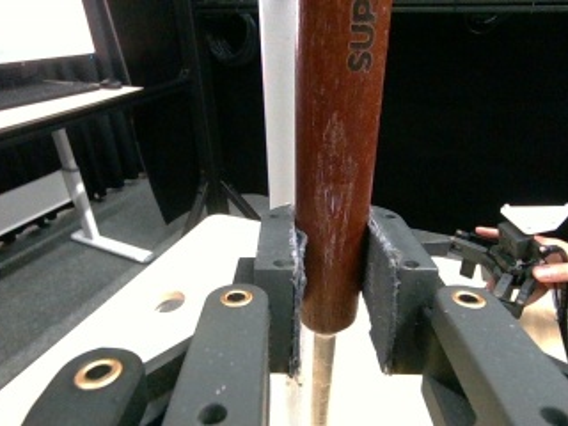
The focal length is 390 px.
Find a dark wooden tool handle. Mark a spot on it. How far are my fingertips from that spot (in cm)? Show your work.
Where the fingertips would meet: at (329, 235), depth ≈ 11.2 cm
Dark wooden tool handle: at (343, 31), depth ≈ 7.2 cm
Ahead = object depth - fingertip depth = 7.2 - 11.2 = -4.0 cm
Right of the fingertips ≈ -0.1 cm
Down from the fingertips ≈ -4.1 cm
Straight-line distance = √(ahead² + right² + down²) = √((-4.0)² + (-0.1)² + (-4.1)²) = 5.7 cm
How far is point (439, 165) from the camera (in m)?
1.270
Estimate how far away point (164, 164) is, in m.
1.700
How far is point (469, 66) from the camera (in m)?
1.110
